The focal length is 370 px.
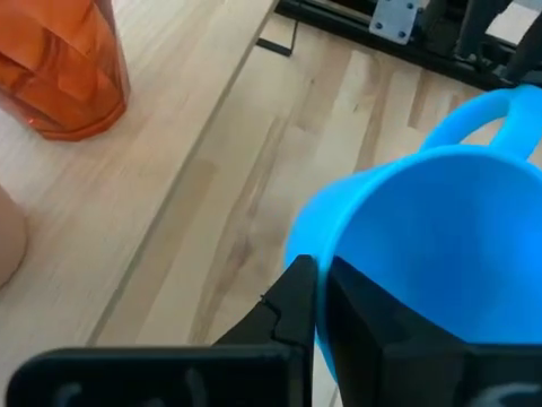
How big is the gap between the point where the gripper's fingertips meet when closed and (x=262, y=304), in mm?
39

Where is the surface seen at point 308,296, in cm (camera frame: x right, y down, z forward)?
(0.8, 2.0, 7.6)

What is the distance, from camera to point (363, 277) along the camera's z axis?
88 mm

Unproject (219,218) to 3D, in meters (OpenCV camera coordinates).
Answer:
(-0.050, 0.015, 0.359)

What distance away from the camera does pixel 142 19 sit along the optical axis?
0.252 metres

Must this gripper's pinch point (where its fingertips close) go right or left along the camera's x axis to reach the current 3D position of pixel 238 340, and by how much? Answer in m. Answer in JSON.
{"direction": "left", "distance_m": 0.019}

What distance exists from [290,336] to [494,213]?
0.099 metres

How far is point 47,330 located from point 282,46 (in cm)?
38.6

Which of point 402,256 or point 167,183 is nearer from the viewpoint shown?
point 402,256

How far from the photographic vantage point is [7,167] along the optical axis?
8.02 inches

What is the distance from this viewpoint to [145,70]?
0.780 feet

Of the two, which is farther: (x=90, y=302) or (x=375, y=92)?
(x=375, y=92)

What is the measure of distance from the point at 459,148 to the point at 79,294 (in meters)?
0.179

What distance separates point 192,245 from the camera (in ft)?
1.140

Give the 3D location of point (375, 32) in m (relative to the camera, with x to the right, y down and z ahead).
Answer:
(0.128, -0.208, 0.441)

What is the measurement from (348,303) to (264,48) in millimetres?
424

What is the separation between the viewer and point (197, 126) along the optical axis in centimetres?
22.5

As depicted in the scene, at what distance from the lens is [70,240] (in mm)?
192

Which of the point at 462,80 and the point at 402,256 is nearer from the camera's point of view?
the point at 402,256

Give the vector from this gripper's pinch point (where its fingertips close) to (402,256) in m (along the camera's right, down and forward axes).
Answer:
(0.041, 0.002, 0.042)

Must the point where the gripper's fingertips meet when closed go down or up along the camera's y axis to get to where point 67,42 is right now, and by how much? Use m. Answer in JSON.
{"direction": "up", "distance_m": 0.089}

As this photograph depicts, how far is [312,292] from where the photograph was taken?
0.079 metres

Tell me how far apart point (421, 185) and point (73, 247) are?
0.170 meters

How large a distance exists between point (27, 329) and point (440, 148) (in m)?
0.194

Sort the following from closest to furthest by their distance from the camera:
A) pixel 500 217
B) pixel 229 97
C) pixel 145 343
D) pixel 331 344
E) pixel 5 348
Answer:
pixel 331 344 < pixel 500 217 < pixel 5 348 < pixel 145 343 < pixel 229 97

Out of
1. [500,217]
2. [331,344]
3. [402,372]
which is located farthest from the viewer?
[500,217]

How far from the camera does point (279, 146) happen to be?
0.396 metres
